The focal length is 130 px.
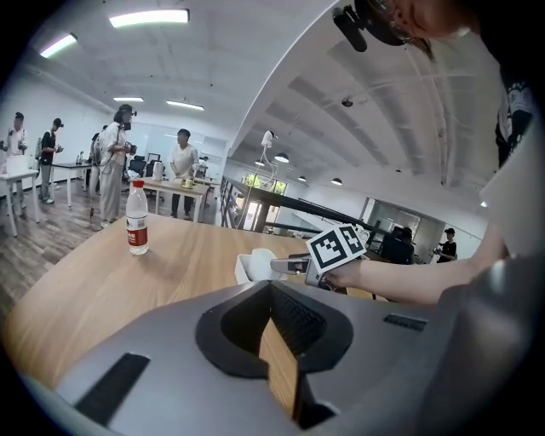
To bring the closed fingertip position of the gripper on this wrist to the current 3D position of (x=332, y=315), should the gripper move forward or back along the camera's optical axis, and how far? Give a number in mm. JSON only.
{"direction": "back", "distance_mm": 58}

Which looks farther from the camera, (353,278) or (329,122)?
(329,122)

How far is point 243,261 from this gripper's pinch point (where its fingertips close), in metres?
0.304

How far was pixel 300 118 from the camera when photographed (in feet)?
10.840

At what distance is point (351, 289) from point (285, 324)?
0.584 metres

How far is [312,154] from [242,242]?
5982mm

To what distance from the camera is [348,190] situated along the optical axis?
17.344 feet

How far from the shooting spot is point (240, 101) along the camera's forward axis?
300.9 centimetres

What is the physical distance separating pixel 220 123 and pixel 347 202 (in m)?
6.147

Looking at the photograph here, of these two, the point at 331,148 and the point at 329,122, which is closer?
the point at 329,122

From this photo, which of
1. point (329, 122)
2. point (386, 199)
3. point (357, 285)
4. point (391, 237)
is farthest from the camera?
point (386, 199)

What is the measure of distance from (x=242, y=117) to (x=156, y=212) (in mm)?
3925

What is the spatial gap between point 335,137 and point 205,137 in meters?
4.620

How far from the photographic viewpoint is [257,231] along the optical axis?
1001 millimetres

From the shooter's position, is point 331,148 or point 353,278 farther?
point 331,148

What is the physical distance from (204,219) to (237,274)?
2.618 m

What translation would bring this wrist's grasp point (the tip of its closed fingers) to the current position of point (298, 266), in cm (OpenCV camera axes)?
(4.6, 4.6, 14.1)

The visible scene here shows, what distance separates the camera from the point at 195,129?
3.686 m

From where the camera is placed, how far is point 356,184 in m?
4.976

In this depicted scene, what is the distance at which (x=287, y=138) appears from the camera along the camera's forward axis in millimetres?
4632

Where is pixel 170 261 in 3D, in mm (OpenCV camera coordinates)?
(-315, 132, 329)

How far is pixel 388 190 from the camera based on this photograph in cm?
393.3

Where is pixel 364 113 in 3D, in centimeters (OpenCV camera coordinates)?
(222.9, -255.0, 219.4)

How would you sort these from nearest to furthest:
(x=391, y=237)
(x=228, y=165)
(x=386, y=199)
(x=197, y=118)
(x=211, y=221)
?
(x=391, y=237) → (x=211, y=221) → (x=197, y=118) → (x=386, y=199) → (x=228, y=165)

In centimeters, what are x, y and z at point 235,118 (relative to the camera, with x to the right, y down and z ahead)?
(-127.5, -349.7, 374.5)

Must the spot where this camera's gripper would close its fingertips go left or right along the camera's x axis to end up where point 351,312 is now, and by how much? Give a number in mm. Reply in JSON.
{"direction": "right", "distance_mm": 33}

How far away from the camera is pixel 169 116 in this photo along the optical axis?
304.3cm
